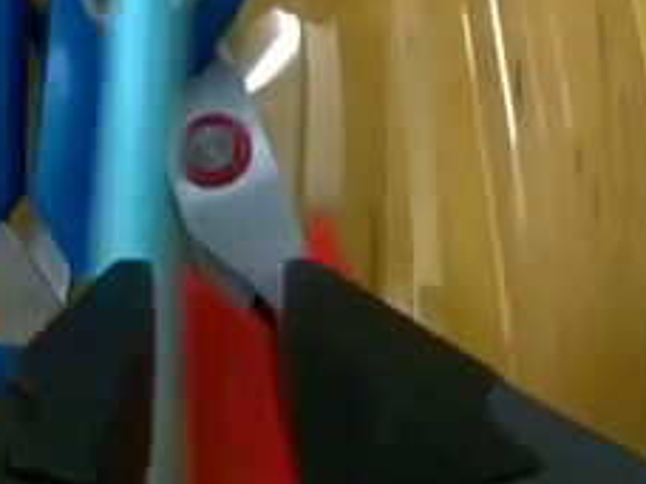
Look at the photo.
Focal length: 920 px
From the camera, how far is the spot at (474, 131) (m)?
0.148 m
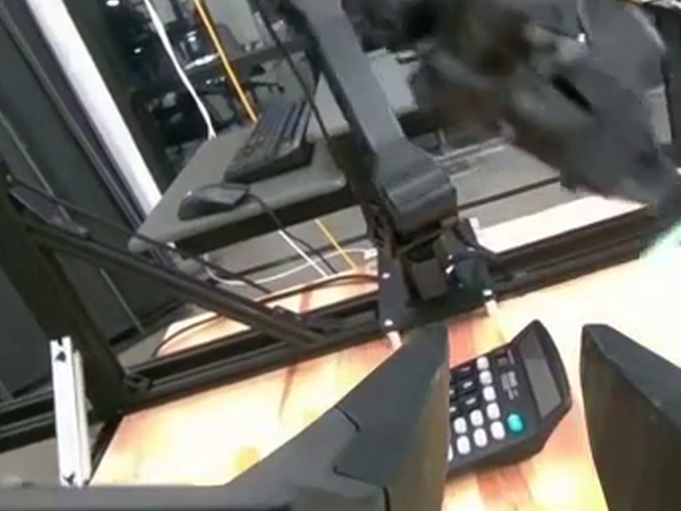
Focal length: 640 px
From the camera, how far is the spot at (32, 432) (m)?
0.760 m
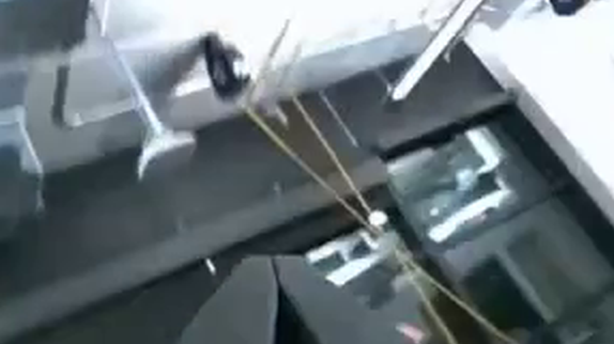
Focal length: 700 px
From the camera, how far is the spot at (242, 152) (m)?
4.353 m
